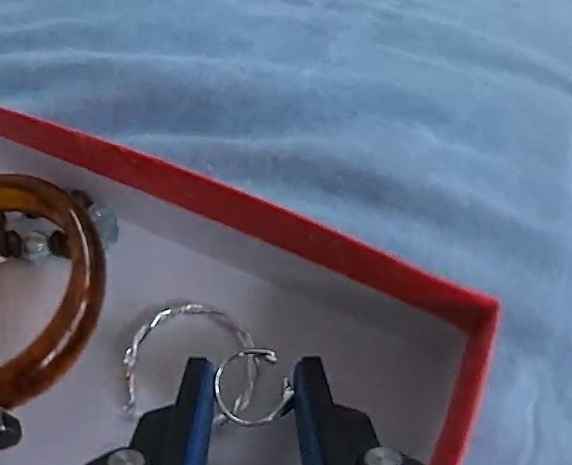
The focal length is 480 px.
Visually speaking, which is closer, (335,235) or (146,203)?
(335,235)

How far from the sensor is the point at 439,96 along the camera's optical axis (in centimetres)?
20.2

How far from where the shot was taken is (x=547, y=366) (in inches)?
5.49

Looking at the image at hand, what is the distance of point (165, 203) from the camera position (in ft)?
0.46

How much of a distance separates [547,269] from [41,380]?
0.17 m

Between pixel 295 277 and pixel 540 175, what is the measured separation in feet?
0.40

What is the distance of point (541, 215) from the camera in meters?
0.17

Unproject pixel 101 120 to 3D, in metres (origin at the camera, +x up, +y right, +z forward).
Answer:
(0.047, -0.076, 0.181)

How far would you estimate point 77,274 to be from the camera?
11.2cm

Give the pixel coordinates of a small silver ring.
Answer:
[241, 389]

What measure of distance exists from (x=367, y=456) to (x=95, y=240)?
0.09 metres

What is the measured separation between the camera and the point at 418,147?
18.2 centimetres

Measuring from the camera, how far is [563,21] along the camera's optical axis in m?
0.28

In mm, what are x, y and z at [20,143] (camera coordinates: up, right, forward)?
(33, -96, 151)

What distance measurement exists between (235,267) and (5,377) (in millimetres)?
78

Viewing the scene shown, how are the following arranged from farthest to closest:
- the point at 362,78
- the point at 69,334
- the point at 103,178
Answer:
the point at 362,78
the point at 103,178
the point at 69,334

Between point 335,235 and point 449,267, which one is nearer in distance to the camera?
point 335,235

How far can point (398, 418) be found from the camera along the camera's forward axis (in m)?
0.12
